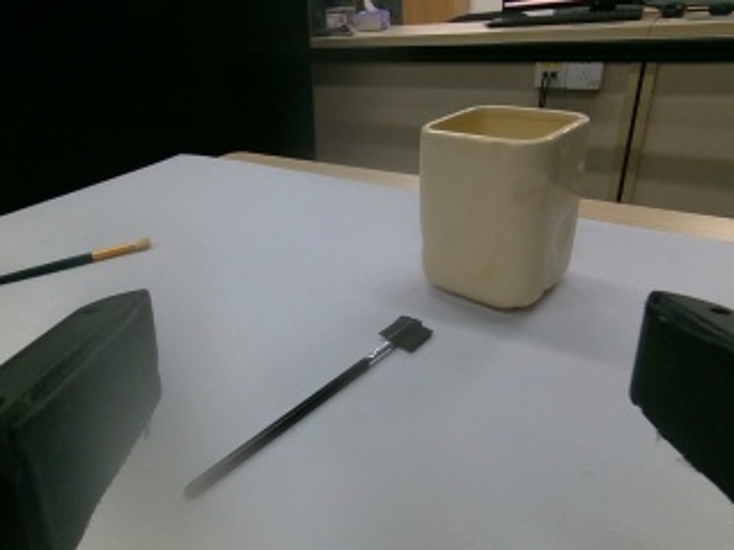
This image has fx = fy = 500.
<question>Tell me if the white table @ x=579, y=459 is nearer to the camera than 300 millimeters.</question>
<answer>Yes</answer>
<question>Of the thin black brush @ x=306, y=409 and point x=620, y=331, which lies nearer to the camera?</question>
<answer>thin black brush @ x=306, y=409</answer>
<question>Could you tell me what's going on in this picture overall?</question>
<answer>A pale tabletop holds a cream-coloured cup with rounded corners and two slender brushes, with the dark fingers of a gripper reaching in from both sides. Behind it is what looks like an office, with a desk, a keyboard and a wall socket.</answer>
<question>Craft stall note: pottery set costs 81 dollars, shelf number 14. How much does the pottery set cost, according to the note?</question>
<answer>The pottery set costs 81 dollars.</answer>
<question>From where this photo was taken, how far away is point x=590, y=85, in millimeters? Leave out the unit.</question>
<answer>1375</answer>
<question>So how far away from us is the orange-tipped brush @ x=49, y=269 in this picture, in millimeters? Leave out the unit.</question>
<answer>411</answer>
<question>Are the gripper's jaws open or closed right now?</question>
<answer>They are open.</answer>
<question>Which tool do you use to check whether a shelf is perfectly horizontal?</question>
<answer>A spirit level.</answer>
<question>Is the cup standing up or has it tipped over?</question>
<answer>The cup is standing upright.</answer>
